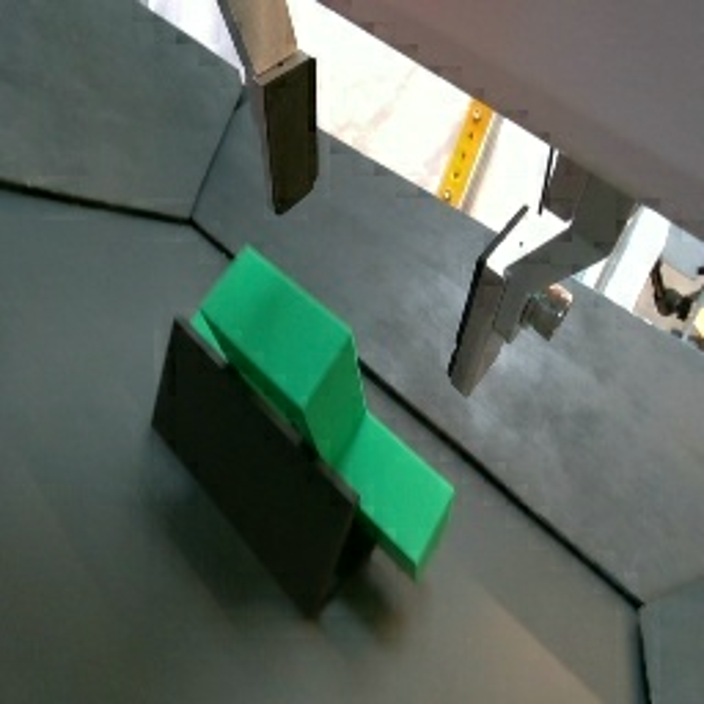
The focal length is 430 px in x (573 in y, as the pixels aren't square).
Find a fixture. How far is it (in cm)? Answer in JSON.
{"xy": [254, 477], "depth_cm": 19.8}
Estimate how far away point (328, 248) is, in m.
0.499
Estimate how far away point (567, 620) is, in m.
0.272
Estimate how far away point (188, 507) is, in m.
0.203
